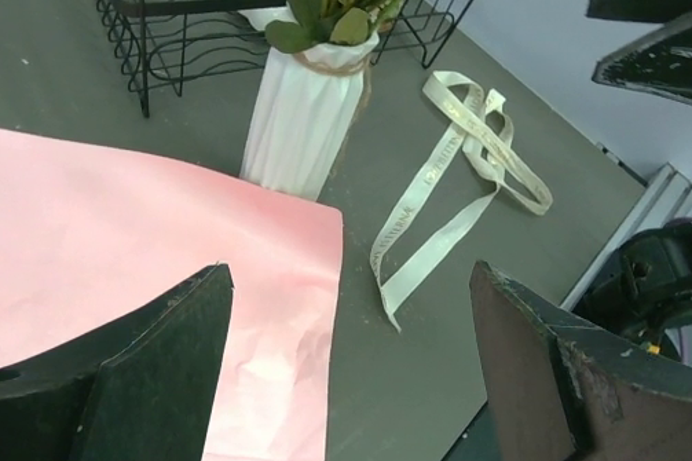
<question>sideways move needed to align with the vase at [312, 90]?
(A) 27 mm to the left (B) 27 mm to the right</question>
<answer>A</answer>
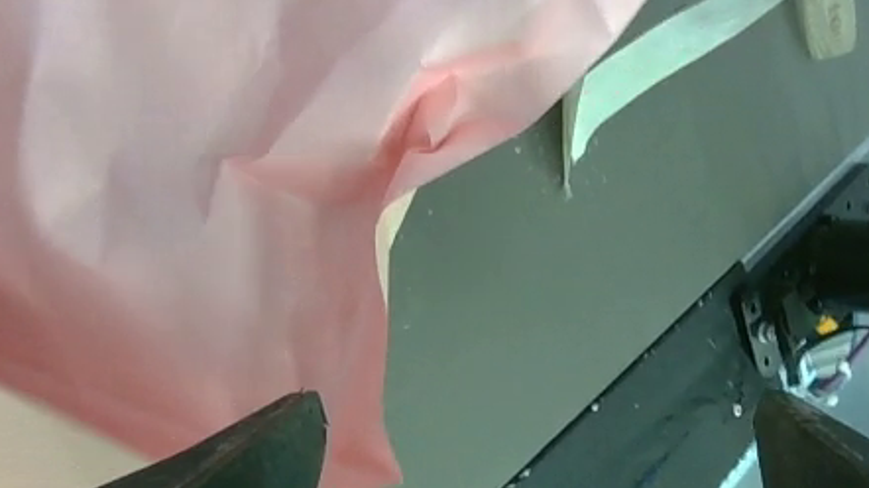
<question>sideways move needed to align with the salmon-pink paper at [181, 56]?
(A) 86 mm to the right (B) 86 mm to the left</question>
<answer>B</answer>
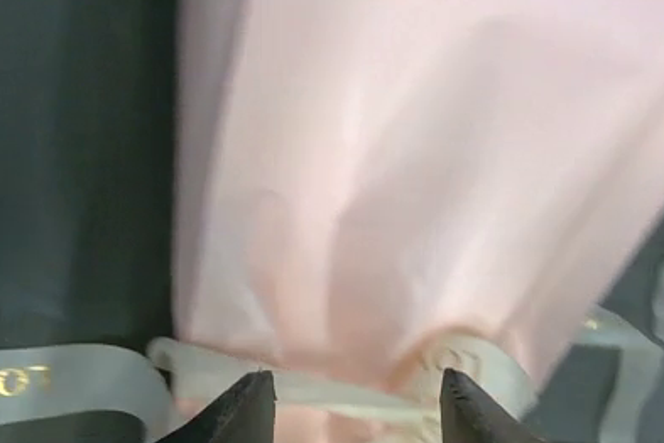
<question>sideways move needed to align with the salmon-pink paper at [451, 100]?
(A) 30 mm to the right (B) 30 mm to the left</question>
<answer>A</answer>
